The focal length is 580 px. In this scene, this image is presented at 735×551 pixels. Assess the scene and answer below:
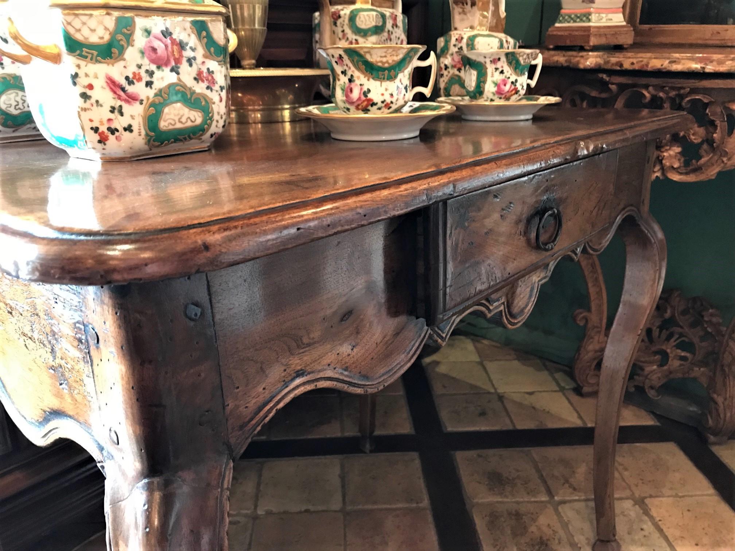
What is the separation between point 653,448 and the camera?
123 cm

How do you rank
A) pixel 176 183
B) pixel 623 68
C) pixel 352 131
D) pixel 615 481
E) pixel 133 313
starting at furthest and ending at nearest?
pixel 615 481
pixel 623 68
pixel 352 131
pixel 176 183
pixel 133 313

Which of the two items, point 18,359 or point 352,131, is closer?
point 18,359

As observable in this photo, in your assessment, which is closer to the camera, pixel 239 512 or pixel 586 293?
pixel 239 512

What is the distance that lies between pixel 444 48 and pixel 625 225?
37 cm

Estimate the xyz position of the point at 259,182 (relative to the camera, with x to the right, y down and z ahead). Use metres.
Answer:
(-0.07, -0.06, 0.40)

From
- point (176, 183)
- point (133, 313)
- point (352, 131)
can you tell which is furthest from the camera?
point (352, 131)

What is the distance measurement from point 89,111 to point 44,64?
0.17ft

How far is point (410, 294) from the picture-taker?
1.62 feet

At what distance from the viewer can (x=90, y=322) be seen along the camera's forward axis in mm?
329

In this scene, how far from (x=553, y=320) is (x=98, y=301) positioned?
55.2 inches

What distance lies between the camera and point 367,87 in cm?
58

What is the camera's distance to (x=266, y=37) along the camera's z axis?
101 centimetres

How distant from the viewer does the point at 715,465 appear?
1.18 m

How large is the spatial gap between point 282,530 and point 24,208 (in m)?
0.88

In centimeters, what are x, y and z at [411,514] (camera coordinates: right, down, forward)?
(8, 44, 108)

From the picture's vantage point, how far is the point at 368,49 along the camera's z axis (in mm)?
569

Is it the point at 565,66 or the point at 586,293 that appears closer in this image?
the point at 565,66

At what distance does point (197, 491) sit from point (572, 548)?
854 millimetres

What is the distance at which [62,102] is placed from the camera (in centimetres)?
47

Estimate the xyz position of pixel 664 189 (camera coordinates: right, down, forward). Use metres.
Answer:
(0.65, -0.19, 1.27)

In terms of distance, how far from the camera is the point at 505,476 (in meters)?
1.17

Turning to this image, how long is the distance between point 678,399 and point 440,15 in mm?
1068
